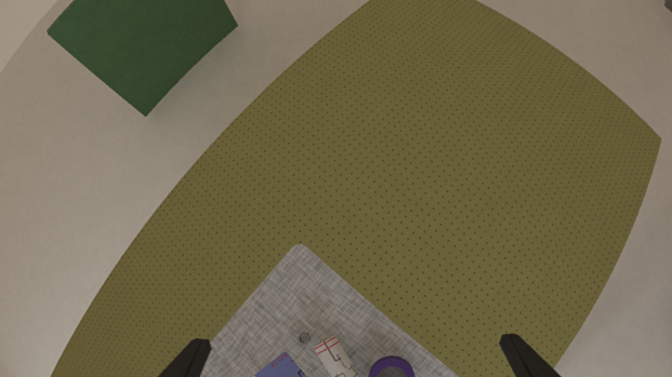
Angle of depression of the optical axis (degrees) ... 69
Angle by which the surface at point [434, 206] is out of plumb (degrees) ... 90
